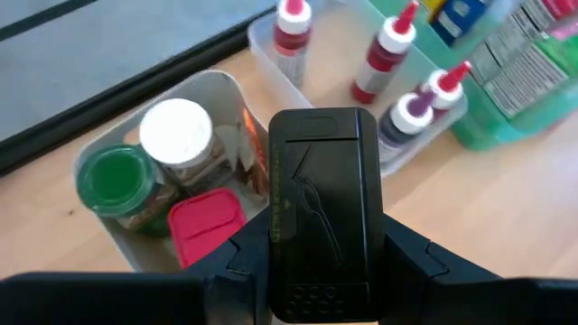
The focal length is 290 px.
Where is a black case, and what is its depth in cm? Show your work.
Position in the image: (318, 208)
Edge pixels: (271, 215), (382, 215)
Apparent span = 382 - 271 = 111 px
Real span ≈ 2.9 cm
Depth = focal length * real span / apparent span = 290 * 2.9 / 111 = 7.6 cm
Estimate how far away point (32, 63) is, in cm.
123.5
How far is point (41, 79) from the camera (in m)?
1.213
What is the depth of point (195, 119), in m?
0.186
